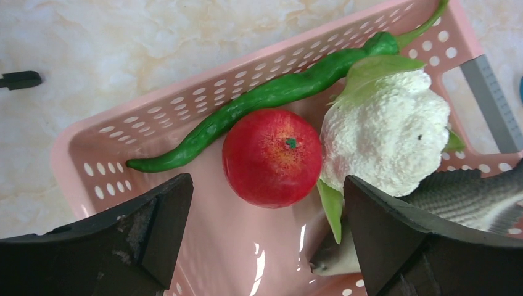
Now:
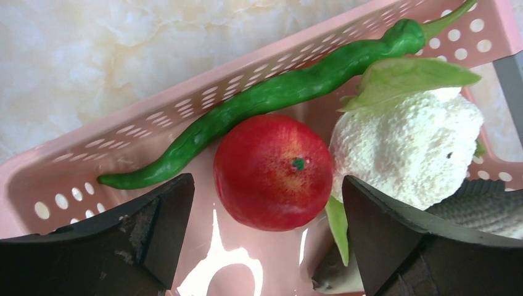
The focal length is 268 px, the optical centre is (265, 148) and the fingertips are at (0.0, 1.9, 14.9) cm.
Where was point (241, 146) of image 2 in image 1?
[244, 130]
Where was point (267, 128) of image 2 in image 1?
[266, 115]
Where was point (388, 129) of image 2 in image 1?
[366, 115]
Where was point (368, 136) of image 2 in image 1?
[350, 122]
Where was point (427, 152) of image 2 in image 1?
[401, 135]
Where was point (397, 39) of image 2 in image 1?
[374, 46]
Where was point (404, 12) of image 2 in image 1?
[383, 28]
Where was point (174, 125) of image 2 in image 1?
[191, 120]
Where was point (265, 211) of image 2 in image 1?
[262, 181]
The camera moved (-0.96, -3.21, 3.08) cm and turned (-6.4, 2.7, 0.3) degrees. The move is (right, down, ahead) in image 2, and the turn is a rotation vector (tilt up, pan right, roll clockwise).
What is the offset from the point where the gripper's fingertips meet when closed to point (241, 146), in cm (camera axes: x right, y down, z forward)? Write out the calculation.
Same point in image 1: (244, 130)
Lens distortion: small
With the camera's turn undone = (244, 130) rotated by (6.4, -2.7, -0.3) degrees = (231, 100)
Disparity in y = 100 - 146 = -46 px
Pixels from centre = 100 - 148 = -48 px
Depth = (focal length * move down - pixels from centre * move ahead) / disparity = (268 * (-3.21) - (-48) * 3.08) / (-46) = (-860.28 - (-147.84)) / (-46) = -712.44 / (-46) = 15.5 cm
Right of the camera = (x - centre x) * depth / focal length = (241 - 265) * 15.5 / 268 = -1.4 cm
Down from the camera = (y - centre y) * depth / focal length = (146 - 148) * 15.5 / 268 = -0.1 cm
From the fingertips = (right, down, depth) - fingertips = (-1.4, -0.1, 15.5) - (0.0, 1.9, 14.9) = (-1.4, -2.0, 0.6) cm
Between the fingers? no
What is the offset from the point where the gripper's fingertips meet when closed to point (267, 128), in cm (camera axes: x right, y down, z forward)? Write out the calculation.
Same point in image 1: (266, 115)
Lens distortion: small
With the camera's turn undone = (266, 115) rotated by (6.4, -2.7, -0.3) degrees = (253, 84)
Disparity in y = 84 - 128 = -44 px
Pixels from centre = 84 - 148 = -64 px
Depth = (focal length * move down - pixels from centre * move ahead) / disparity = (268 * (-3.21) - (-64) * 3.08) / (-44) = (-860.28 - (-197.12)) / (-44) = -663.16 / (-44) = 15.1 cm
Right of the camera = (x - centre x) * depth / focal length = (267 - 265) * 15.1 / 268 = 0.1 cm
Down from the camera = (y - centre y) * depth / focal length = (128 - 148) * 15.1 / 268 = -1.1 cm
From the fingertips = (right, down, depth) - fingertips = (0.1, -1.1, 15.1) - (0.0, 1.9, 14.9) = (0.1, -3.0, 0.2) cm
Between the fingers? no
